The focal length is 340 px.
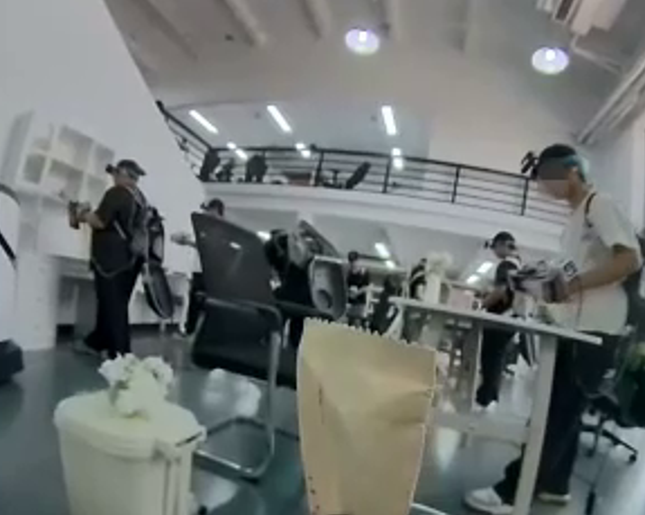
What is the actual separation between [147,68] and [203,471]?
899.9 cm

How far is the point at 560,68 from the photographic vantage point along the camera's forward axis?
13.240 ft

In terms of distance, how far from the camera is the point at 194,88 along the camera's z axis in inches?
282.58

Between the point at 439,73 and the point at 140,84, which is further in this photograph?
the point at 439,73

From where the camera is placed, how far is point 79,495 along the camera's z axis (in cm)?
51.9

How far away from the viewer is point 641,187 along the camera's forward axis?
3666mm

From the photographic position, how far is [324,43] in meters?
6.340

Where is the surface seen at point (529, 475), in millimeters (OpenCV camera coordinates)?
(587, 594, 722)

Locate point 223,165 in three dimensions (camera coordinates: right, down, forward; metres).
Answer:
(-2.047, -1.952, 7.280)

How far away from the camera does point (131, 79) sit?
3.409m

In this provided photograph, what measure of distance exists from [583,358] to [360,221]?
16.905ft

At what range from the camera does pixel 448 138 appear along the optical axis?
5624 mm

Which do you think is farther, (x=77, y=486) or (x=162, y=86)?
(x=162, y=86)

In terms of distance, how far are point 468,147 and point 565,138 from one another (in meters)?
1.654

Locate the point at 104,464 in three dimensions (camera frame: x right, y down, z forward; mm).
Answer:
(-410, 345, 496)

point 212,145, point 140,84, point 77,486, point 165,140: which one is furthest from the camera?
point 212,145

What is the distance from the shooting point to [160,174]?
13.155ft

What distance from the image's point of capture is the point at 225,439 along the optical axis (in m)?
1.325

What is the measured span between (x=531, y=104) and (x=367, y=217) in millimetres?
3410

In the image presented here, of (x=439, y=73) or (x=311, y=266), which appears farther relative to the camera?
(x=439, y=73)

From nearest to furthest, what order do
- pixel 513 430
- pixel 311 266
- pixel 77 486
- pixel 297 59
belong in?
1. pixel 77 486
2. pixel 513 430
3. pixel 311 266
4. pixel 297 59

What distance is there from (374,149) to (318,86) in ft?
5.113

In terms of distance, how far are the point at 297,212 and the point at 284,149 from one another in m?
1.473
